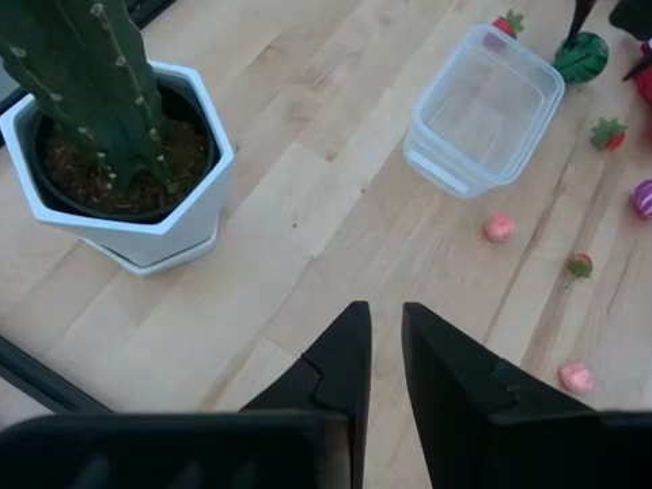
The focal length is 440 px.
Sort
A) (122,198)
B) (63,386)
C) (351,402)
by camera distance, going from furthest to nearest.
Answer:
1. (63,386)
2. (122,198)
3. (351,402)

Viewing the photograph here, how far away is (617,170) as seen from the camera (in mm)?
541

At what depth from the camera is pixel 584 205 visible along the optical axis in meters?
0.52

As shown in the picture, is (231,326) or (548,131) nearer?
(231,326)

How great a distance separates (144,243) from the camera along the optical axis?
314mm

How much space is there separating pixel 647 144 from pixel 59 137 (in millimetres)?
666

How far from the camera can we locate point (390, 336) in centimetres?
42.8

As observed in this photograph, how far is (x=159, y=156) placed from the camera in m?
0.29

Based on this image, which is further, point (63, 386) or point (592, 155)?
point (592, 155)

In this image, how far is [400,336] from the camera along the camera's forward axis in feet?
1.41

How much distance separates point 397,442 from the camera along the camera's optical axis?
15.73 inches

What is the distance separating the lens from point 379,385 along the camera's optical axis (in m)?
0.41

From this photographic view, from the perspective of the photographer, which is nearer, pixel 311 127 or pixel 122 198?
pixel 122 198

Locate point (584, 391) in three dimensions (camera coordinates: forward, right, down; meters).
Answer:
(0.443, 0.272, 0.155)

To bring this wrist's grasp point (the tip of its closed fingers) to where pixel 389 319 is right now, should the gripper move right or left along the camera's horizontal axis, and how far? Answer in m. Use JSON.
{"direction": "right", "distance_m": 0.047}

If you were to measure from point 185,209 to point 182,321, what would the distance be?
14.8cm

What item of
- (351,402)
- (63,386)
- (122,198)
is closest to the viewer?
(351,402)

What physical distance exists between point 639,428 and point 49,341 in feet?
1.43

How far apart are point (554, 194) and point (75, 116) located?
49.3 cm

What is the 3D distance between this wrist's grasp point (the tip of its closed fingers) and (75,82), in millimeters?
187

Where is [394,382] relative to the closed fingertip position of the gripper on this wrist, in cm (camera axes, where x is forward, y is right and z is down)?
(30.7, 5.0, 11.1)

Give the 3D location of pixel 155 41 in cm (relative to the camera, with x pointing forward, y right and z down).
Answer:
(48.2, -18.2, -21.8)

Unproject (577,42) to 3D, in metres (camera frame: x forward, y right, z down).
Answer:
(0.524, 0.311, -0.249)

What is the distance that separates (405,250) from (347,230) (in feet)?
0.21

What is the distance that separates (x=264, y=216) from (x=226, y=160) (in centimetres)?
14.0

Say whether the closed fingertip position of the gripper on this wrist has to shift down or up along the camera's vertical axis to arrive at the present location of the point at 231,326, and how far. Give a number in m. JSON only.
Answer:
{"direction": "down", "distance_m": 0.055}

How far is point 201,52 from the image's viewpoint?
48.7cm
